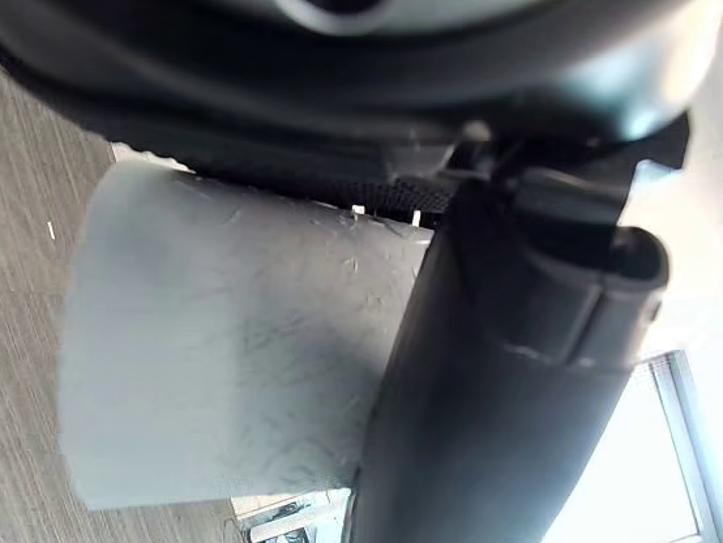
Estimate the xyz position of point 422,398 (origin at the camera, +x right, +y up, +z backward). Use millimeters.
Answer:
(10, -21, -63)

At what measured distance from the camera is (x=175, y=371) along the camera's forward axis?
79 millimetres

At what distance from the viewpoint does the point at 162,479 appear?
8.0cm

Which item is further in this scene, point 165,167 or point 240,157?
point 165,167

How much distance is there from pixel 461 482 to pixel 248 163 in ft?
0.203

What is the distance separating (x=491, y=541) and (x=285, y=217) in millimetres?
72

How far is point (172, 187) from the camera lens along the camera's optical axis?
84 millimetres

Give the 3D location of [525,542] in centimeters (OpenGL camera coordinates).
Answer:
(2.8, -4.7, -6.2)

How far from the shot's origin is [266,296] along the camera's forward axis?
8.3cm

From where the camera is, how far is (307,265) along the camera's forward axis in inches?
3.32

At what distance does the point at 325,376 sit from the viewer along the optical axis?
0.082 metres

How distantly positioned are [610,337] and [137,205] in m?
0.086

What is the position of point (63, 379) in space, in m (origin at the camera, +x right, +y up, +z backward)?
(-0.056, -0.020, -0.078)

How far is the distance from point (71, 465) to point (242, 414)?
0.110ft

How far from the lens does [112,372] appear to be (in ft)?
0.255

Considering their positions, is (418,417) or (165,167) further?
(165,167)

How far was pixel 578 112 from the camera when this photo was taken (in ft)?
0.161

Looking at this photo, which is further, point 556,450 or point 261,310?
point 261,310

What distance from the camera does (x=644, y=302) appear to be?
0.049 m

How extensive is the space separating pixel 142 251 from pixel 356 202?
0.043 meters

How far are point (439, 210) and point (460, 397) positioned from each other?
0.038m
